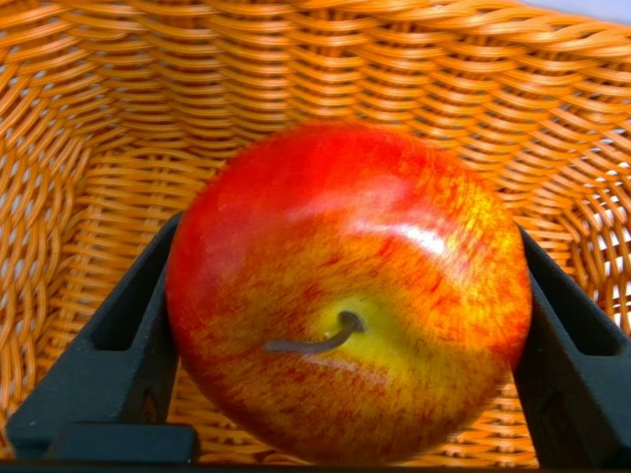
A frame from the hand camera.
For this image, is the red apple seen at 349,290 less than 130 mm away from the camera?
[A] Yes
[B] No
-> A
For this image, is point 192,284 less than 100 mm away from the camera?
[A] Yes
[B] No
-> A
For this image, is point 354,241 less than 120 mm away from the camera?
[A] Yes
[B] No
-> A
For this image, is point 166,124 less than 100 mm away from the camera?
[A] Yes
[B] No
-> B
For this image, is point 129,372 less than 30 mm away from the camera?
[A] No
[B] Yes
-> A
